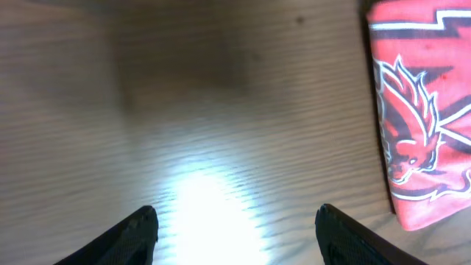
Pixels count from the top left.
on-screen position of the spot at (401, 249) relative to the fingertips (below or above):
below
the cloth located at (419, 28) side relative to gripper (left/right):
right
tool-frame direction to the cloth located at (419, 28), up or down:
up
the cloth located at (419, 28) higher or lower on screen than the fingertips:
higher
